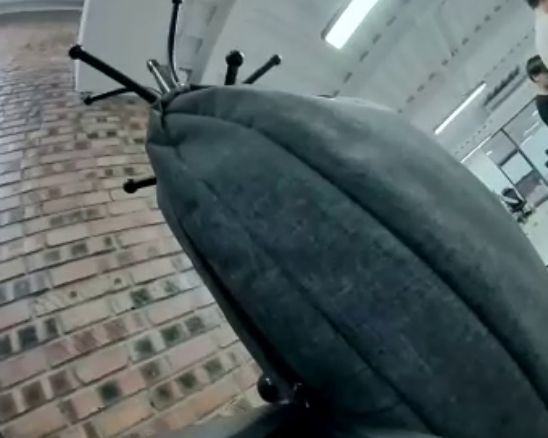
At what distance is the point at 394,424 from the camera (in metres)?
0.062

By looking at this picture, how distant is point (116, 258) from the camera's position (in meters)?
0.586

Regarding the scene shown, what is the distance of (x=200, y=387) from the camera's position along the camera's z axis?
1.466 feet

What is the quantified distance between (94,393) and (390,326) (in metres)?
0.571

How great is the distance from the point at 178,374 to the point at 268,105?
546 mm

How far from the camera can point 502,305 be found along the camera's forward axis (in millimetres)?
68

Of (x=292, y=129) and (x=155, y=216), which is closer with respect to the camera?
(x=292, y=129)

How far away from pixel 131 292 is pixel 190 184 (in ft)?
1.789

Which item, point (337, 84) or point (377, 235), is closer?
point (377, 235)

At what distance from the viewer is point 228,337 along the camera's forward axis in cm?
56.2

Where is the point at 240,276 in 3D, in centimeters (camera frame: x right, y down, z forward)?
(-1.5, 2.5, 10.8)

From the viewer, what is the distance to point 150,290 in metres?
0.567

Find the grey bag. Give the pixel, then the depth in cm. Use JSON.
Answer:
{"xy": [392, 282], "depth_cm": 8.5}

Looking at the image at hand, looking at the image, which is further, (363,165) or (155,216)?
(155,216)

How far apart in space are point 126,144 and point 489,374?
1.117 meters

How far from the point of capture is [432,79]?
2824 millimetres

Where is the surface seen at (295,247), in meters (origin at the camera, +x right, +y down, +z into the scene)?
(0.009, 0.012, 0.101)

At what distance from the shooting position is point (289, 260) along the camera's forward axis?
0.101 m
